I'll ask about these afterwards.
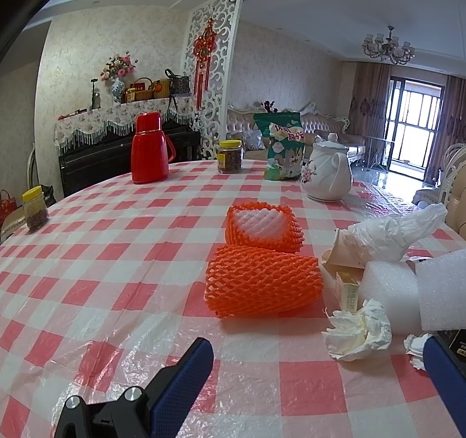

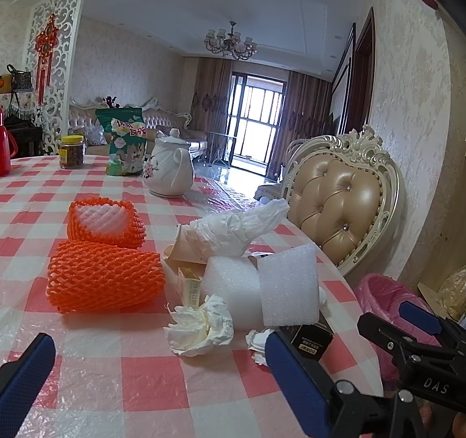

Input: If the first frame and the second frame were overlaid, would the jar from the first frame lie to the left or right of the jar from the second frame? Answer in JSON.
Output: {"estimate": "right"}
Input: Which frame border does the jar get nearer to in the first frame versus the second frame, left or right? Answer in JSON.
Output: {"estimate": "right"}
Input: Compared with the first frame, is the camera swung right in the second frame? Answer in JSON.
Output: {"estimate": "yes"}
